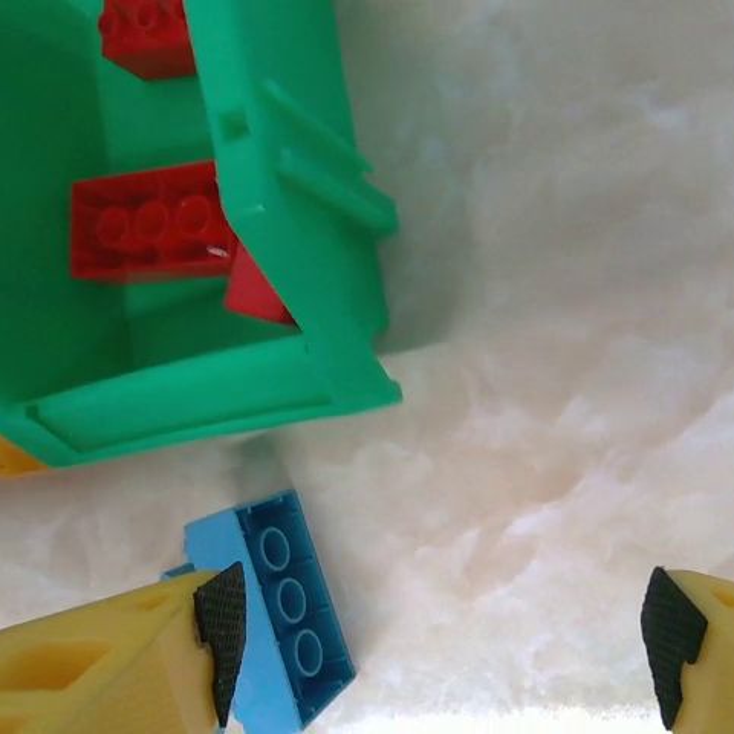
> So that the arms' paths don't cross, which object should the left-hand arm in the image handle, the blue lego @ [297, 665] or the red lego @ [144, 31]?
The red lego.
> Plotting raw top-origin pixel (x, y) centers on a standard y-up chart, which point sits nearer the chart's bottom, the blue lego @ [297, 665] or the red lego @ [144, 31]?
The red lego.
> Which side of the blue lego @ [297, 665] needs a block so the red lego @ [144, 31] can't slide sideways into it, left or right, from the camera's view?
Left.
